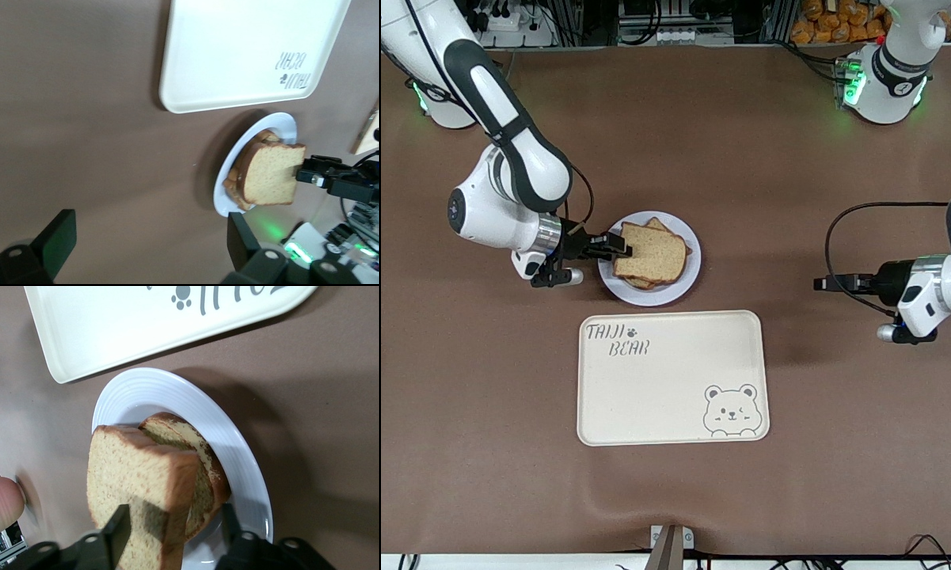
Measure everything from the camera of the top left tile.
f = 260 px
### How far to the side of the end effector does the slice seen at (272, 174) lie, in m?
right 0.184

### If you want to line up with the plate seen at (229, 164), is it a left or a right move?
right

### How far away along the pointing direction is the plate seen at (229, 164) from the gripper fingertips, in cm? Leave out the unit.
25.6

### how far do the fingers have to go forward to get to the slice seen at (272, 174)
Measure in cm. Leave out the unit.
26.3

